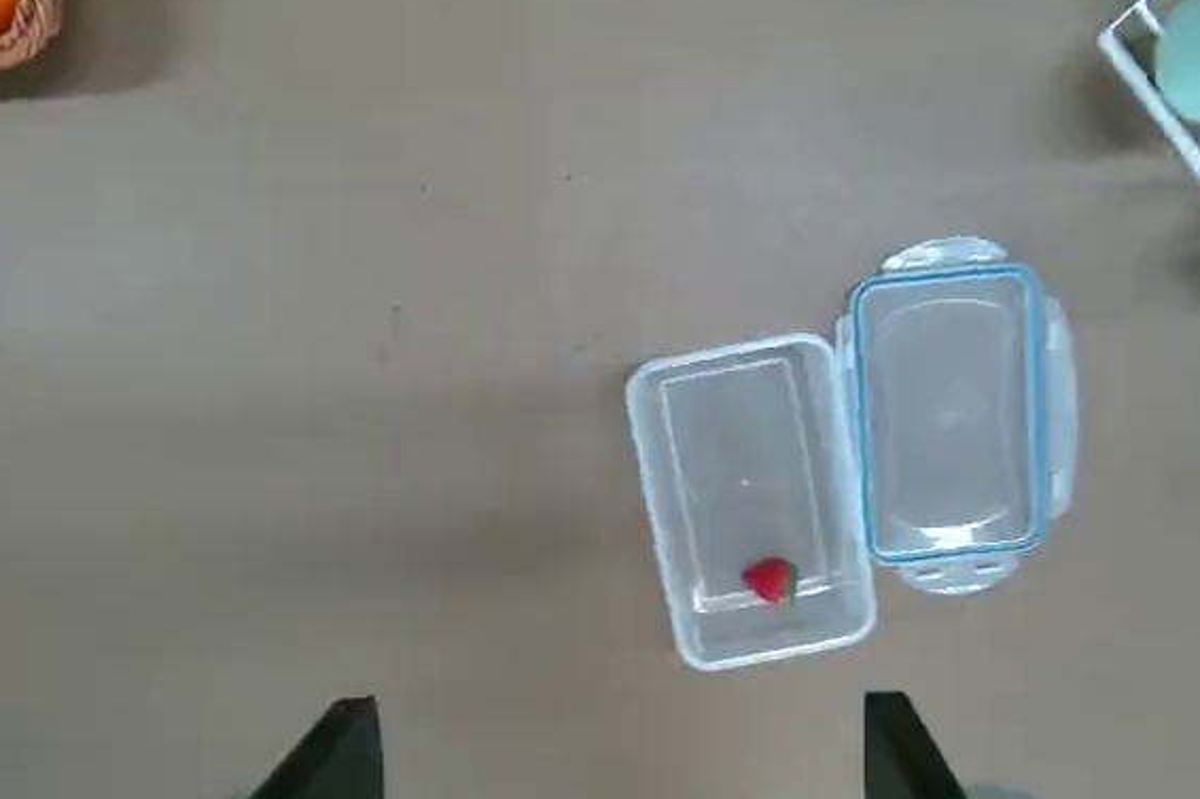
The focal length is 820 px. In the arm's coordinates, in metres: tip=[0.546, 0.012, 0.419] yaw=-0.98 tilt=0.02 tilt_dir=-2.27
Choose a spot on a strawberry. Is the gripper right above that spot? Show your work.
Strawberry: pixel (774, 581)
Where the gripper would land: (660, 409)
Error right in the image ~ 0.079 m
Error up in the image ~ -0.119 m
Image right, in the arm's axes = (cos(yaw), sin(yaw)) = (cos(-0.98), sin(-0.98)) = (0.557, -0.830)
Image up, in the arm's axes = (-sin(yaw), cos(yaw)) = (0.830, 0.557)
Move = error right * image right + error up * image up = 0.079 * (0.557, -0.830) + (-0.119) * (0.830, 0.557) = (-0.055, -0.132) m
New position = tip + move = (0.546, 0.012) + (-0.055, -0.132) = (0.491, -0.120) m
Distance to move = sqrt((-0.055)**2 + (-0.132)**2) = 0.143 m
Lined up (within 0.02 m)? 0.143 >= 0.02, so no
